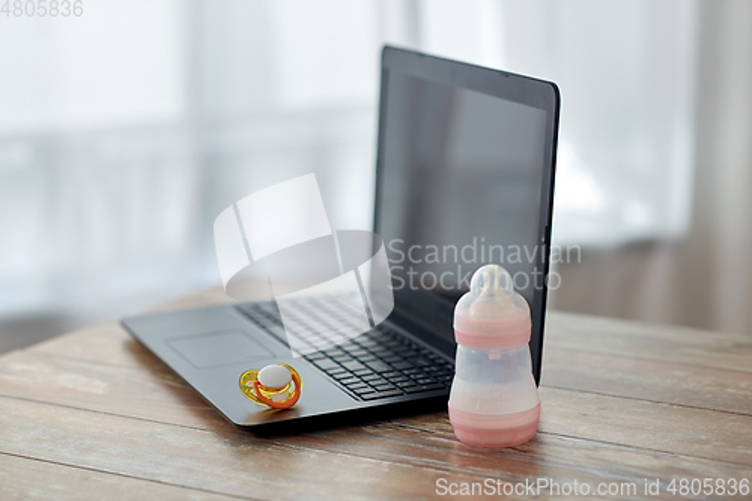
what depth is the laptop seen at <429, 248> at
Close to 112.2 cm.
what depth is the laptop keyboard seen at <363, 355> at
Close to 105.5 cm.
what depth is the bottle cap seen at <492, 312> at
Close to 88.9 cm.
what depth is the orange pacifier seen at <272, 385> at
Close to 92.4 cm.
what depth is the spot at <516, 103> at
Close to 97.8 cm.
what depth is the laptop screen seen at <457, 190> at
Close to 106.9 cm.
